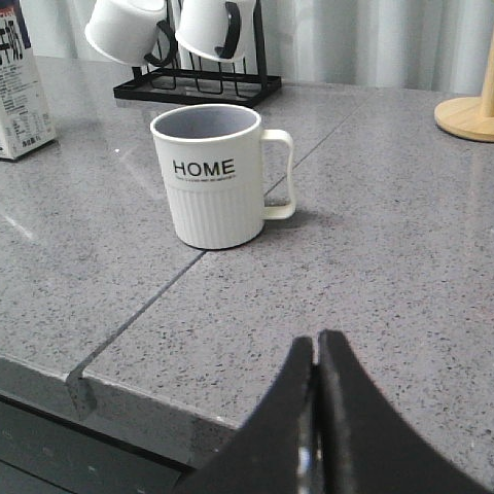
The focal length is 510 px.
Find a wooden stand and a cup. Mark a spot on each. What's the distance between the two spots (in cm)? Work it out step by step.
Wooden stand: at (486, 117), depth ≈ 62.2 cm
Cup: at (209, 151), depth ≈ 36.1 cm
Offset in the image plane ≈ 29.6 cm
Depth offset = 62.2 - 36.1 = 26.1 cm
Distance = √(offset in the image plane² + depth offset²) = √(29.6² + 26.1²) = 39.5 cm
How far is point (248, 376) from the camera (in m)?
0.30
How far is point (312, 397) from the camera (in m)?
0.09
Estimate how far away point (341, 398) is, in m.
0.09
